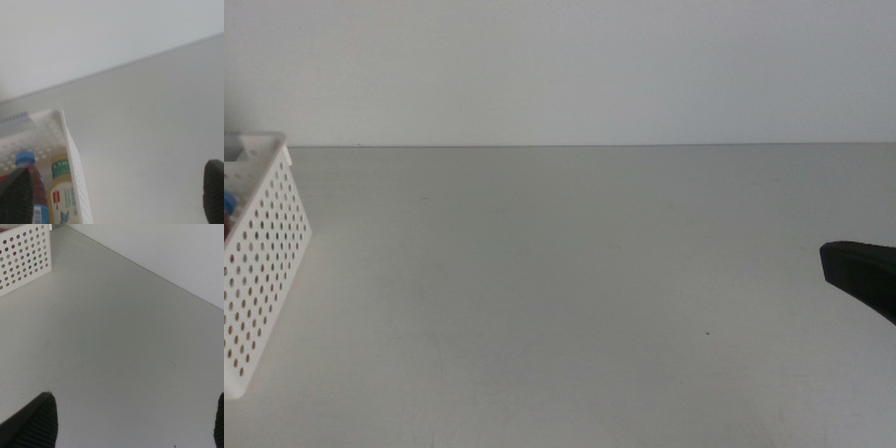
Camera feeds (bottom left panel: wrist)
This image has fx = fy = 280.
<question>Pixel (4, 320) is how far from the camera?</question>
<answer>About 58.8 centimeters</answer>
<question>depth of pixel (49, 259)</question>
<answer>About 68.0 centimeters</answer>
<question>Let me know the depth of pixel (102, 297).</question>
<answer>About 64.9 centimeters</answer>
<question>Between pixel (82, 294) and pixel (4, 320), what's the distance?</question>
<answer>About 17.9 centimeters</answer>
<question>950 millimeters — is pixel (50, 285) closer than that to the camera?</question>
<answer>Yes</answer>
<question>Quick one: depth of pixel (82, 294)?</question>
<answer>About 65.5 centimeters</answer>
